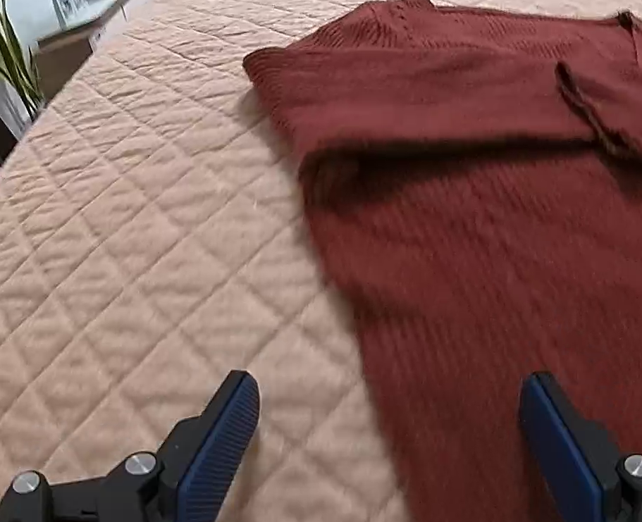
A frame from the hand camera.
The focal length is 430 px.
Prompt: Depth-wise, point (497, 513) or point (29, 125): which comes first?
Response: point (497, 513)

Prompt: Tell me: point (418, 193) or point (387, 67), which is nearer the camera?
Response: point (418, 193)

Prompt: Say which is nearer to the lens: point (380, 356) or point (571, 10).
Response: point (380, 356)

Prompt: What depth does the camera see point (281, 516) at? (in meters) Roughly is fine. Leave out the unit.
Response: 0.11

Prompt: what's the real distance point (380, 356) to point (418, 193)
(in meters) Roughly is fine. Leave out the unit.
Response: 0.07

